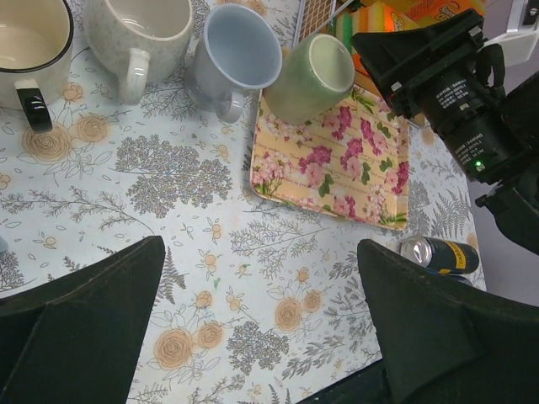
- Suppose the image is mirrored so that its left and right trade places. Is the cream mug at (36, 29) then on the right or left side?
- Right
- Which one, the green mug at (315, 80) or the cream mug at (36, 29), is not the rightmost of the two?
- The cream mug
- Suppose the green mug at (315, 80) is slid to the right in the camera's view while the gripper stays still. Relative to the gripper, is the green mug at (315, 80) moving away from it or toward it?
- Away from it
